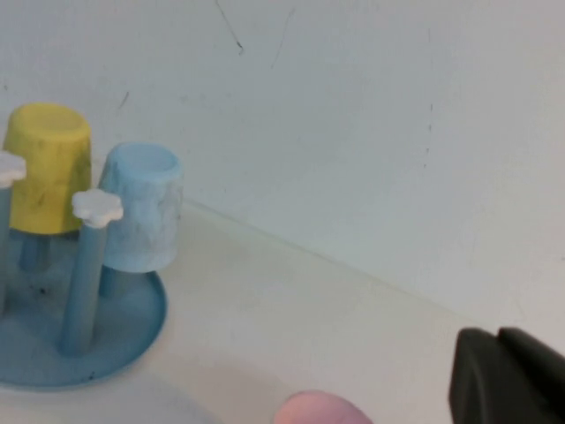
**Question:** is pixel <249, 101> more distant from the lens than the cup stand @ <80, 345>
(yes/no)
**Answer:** Yes

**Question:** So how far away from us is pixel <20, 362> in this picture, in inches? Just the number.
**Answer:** 15.9

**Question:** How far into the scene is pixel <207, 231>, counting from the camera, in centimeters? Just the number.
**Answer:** 62.9

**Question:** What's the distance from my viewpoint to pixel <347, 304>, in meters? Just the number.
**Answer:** 0.603

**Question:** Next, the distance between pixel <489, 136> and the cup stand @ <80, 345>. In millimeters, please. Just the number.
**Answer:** 430

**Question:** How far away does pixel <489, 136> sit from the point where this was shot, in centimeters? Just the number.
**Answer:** 54.7

